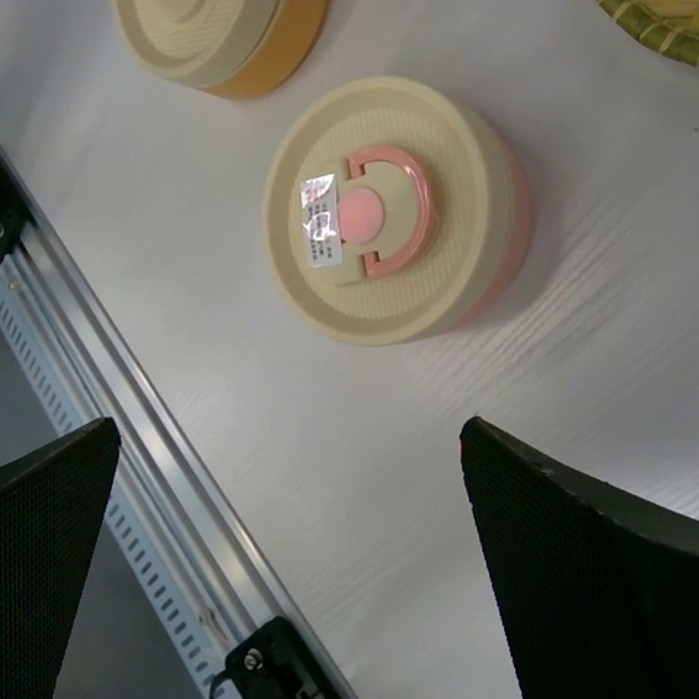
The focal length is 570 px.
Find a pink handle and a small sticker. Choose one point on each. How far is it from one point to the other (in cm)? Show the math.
Pink handle: pixel (379, 153), depth ≈ 24.0 cm
Small sticker: pixel (321, 190), depth ≈ 26.0 cm
Offset across the image ≈ 2.6 cm
Depth offset = 26.0 - 24.0 = 2.0 cm
Straight-line distance = √(offset across the image² + depth offset²) = √(2.6² + 2.0²) = 3.3 cm
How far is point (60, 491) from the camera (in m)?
0.114
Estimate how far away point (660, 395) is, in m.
0.243
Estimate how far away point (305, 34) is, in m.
0.318
